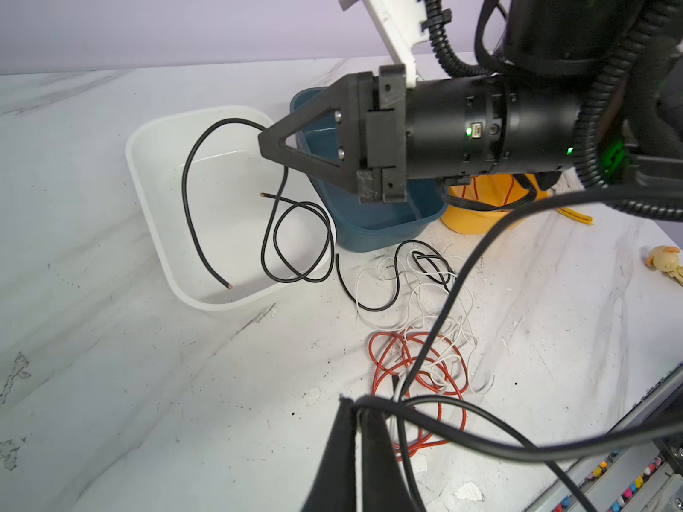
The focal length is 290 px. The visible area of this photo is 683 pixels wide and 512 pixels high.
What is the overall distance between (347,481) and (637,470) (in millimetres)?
452

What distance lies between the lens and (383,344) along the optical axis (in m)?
0.330

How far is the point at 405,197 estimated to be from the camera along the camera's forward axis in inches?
6.33

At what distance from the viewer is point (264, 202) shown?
1.283 feet

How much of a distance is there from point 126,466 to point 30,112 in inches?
17.27

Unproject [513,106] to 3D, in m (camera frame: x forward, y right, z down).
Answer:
(0.148, 0.093, -0.075)

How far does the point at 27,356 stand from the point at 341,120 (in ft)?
1.124

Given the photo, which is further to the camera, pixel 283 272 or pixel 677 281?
pixel 677 281

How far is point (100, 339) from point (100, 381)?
37mm

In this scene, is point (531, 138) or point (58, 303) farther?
point (58, 303)

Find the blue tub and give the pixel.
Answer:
(380, 222)

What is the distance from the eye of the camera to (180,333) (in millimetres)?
307

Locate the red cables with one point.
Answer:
(415, 336)

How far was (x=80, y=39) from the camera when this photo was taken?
0.453 metres

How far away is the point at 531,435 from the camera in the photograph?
30.6cm

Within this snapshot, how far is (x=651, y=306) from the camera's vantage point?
414 millimetres

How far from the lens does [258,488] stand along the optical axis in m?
0.258

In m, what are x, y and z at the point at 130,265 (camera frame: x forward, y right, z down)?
(0.332, -0.229, 0.009)

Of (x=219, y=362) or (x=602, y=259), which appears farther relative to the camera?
(x=602, y=259)
